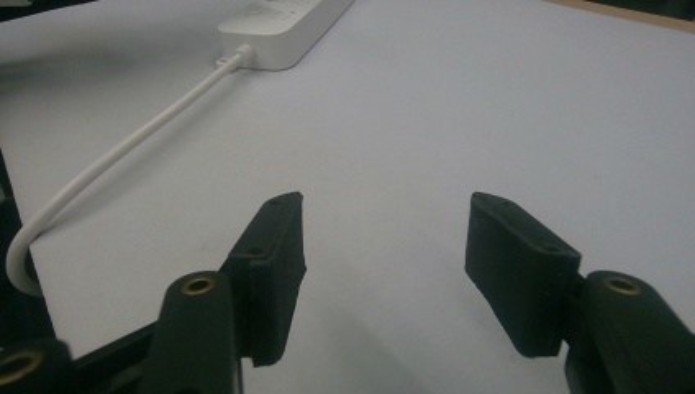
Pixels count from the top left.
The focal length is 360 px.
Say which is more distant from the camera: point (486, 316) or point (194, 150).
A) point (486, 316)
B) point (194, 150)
B)
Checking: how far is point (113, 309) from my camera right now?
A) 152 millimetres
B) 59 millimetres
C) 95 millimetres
A)
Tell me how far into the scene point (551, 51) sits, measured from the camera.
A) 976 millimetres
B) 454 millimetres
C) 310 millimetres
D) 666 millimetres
C)
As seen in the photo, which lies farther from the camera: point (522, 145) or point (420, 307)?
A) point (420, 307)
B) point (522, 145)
B)
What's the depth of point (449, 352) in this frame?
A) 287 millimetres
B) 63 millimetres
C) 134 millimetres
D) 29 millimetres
C)
